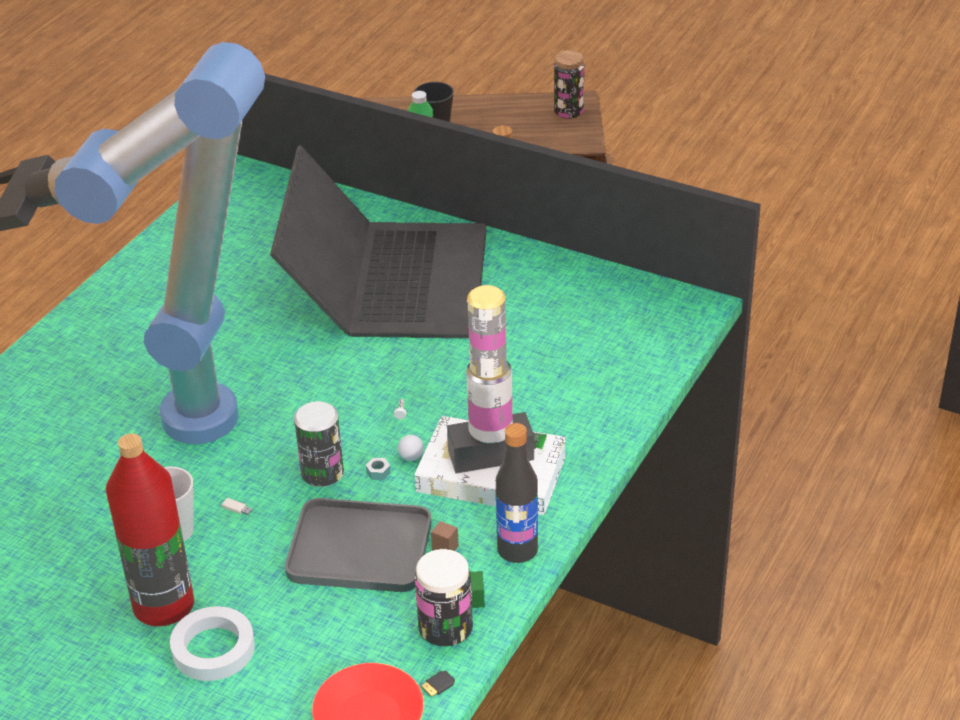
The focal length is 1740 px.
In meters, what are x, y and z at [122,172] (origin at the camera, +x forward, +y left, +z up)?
(2.387, 0.489, 0.257)

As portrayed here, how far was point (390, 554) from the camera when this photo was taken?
8.323 ft

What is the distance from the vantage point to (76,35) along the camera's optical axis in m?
5.58

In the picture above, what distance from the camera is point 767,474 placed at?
3.93 metres

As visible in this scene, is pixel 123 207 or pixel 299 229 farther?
pixel 123 207

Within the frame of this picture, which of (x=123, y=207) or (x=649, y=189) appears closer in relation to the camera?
(x=649, y=189)

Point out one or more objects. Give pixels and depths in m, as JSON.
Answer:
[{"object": "jar", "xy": [443, 598], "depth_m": 2.334}, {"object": "ball", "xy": [410, 447], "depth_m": 2.668}]

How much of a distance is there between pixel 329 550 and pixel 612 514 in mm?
1039

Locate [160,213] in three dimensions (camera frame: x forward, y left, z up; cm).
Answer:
(479.4, 87.8, 40.3)

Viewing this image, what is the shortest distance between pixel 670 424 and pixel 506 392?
0.78 m

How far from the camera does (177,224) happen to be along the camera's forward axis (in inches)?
98.41

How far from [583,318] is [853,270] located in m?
1.75

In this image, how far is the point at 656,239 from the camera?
300.0 cm

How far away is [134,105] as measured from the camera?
5.24 m

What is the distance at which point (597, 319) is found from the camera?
2.95m

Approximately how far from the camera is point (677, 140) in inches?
197.23

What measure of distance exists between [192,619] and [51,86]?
3.28m

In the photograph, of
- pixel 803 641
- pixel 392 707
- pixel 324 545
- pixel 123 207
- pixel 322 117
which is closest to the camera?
pixel 392 707
